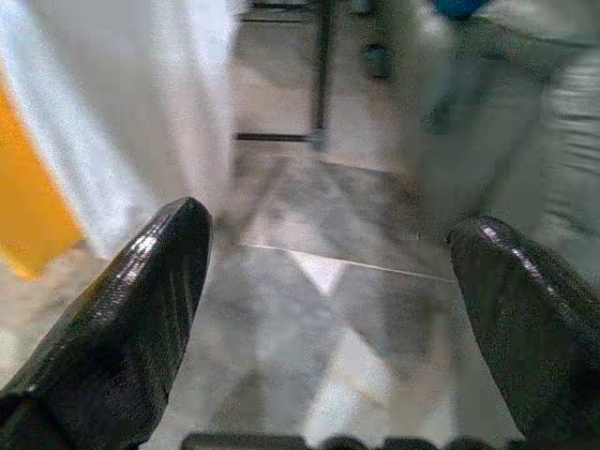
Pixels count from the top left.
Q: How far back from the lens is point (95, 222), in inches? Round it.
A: about 19 inches
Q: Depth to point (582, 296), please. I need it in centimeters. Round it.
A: about 6 centimeters
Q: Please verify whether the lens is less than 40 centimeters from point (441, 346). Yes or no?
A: no
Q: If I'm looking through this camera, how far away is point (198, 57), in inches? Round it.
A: about 21 inches
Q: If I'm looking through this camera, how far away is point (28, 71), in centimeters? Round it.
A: about 36 centimeters
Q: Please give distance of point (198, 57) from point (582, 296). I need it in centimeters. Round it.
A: about 56 centimeters
